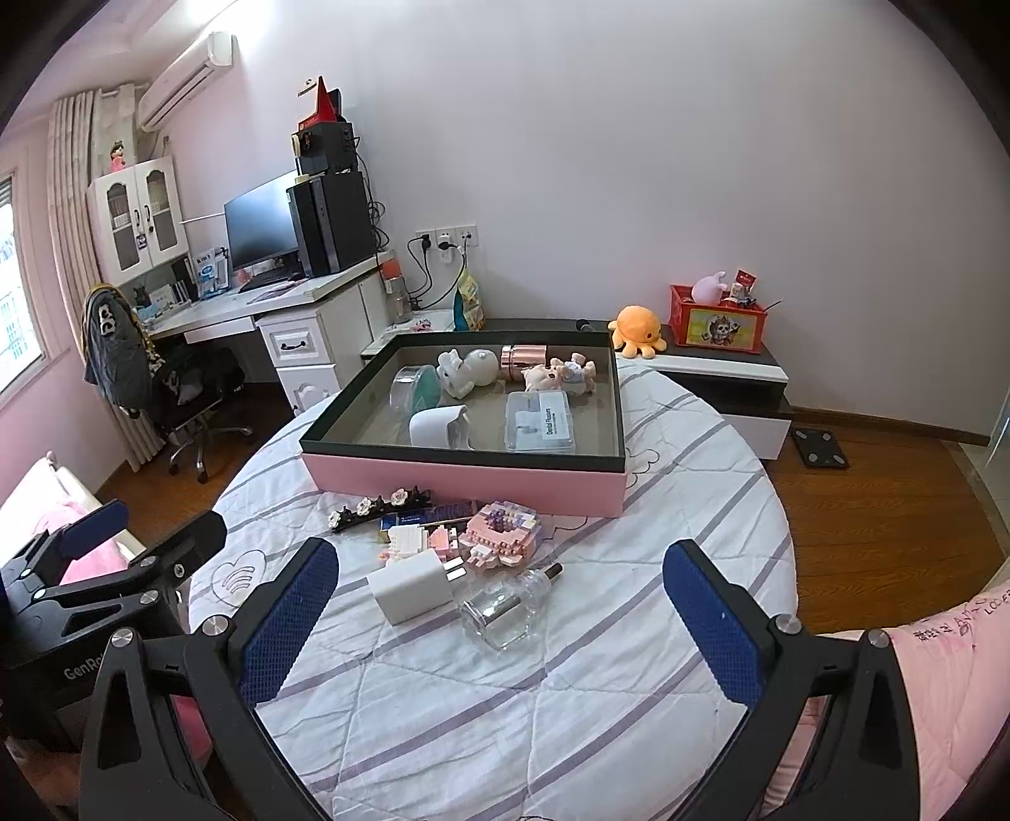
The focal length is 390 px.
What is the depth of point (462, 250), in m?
1.371
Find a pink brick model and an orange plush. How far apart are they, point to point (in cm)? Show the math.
Pink brick model: at (503, 534), depth ≈ 26.3 cm
Orange plush: at (636, 326), depth ≈ 112.1 cm
Gap in the image plane ≈ 58.4 cm
Depth gap = 112.1 − 26.3 = 85.8 cm
Distance = √(gap in the image plane² + depth gap²) = √(58.4² + 85.8²) = 103.8 cm
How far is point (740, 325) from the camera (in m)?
1.084
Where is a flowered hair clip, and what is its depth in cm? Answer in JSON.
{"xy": [401, 500], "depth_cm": 29.9}
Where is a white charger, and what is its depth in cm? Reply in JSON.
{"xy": [411, 585], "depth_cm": 22.3}
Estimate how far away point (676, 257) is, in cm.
120.9
